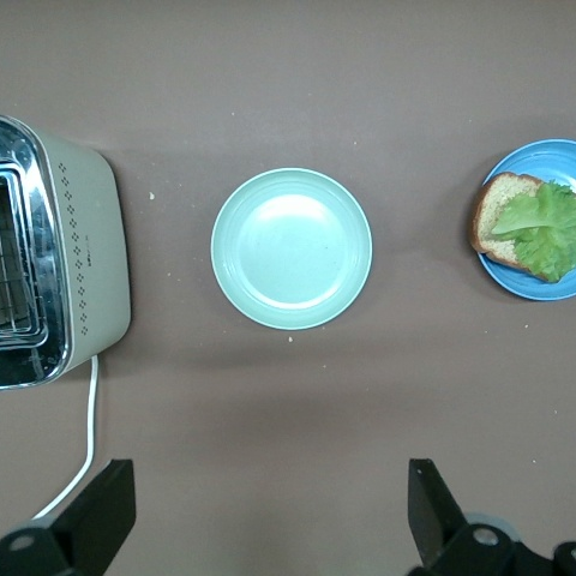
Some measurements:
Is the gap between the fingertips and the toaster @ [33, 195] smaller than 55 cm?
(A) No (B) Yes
(B) Yes
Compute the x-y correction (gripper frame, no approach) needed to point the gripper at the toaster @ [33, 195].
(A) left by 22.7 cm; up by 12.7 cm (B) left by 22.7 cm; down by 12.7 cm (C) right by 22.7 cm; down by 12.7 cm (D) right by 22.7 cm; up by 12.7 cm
(A) left by 22.7 cm; up by 12.7 cm
